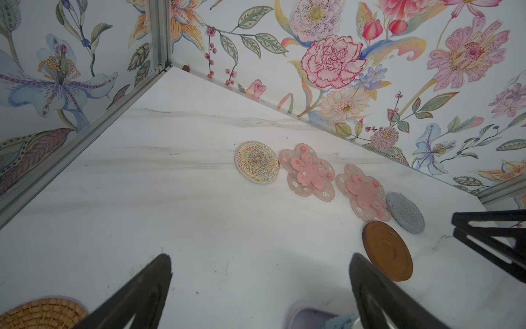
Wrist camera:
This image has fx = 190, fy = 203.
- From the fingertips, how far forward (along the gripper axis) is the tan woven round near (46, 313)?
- 4.5 cm.
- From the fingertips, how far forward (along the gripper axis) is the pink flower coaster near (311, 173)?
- 32.2 cm.
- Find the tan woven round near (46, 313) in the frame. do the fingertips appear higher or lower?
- Higher.
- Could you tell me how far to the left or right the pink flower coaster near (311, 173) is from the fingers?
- Right by 12.7 cm.
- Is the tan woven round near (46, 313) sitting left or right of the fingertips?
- Left.
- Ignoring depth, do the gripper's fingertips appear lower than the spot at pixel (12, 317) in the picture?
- No.
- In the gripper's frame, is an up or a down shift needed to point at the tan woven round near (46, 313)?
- Down.
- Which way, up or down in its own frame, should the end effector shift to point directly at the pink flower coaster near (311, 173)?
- Down.
